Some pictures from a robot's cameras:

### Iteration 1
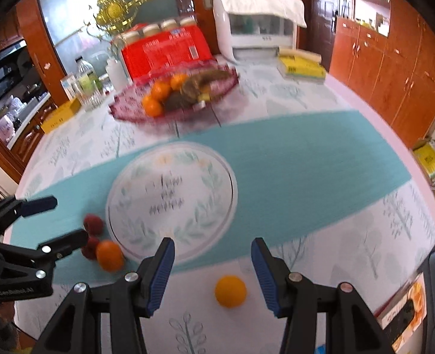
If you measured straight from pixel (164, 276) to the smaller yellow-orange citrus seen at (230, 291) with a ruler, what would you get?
9.3 cm
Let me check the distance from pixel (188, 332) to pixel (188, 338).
0.8 cm
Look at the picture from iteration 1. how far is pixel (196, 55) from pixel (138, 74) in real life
19.9 cm
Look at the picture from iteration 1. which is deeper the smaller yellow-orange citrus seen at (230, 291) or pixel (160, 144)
pixel (160, 144)

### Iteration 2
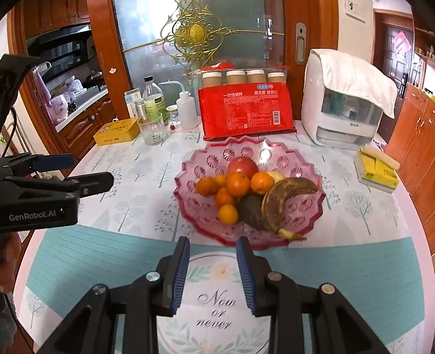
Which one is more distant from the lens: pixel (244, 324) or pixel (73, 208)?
pixel (244, 324)
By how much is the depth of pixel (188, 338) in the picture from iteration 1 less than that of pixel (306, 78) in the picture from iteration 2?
33.1 cm
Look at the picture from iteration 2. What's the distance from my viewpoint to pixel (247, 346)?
17.5 cm
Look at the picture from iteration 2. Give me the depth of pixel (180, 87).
63.8 cm
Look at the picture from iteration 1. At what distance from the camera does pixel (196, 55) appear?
51.5 cm
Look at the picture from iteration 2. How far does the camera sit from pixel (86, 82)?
137.4 cm
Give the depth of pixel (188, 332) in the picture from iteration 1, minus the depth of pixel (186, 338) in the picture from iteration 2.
-4.5 cm
